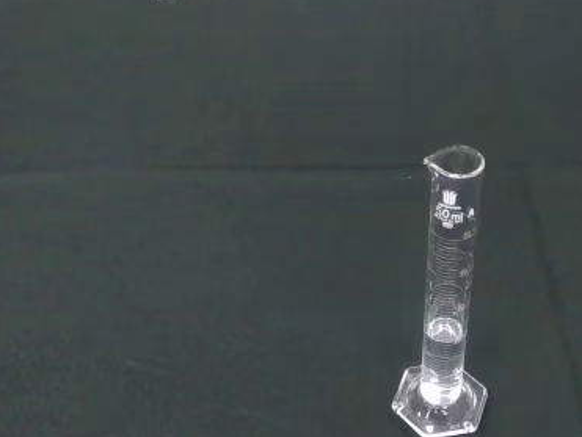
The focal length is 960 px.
Which is nearest the camera out of the cylinder seen at (x=451, y=293) and the point at (x=16, y=177)? Use a full sentence.
Answer:
Between the cylinder seen at (x=451, y=293) and the point at (x=16, y=177), the lens is nearest to the cylinder seen at (x=451, y=293).
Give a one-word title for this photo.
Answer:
Glassware
Say which is more distant from the camera: the point at (x=196, y=129) or the point at (x=510, y=10). Use a full sentence.
Answer:
Of the pair the point at (x=196, y=129) and the point at (x=510, y=10), the one farther out is the point at (x=510, y=10).
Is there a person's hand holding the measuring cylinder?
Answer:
No, nobody is holding it.
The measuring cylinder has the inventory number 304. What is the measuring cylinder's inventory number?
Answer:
304
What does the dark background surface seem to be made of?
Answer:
Dark fabric
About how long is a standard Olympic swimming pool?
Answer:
A standard Olympic swimming pool is 50 metres long.
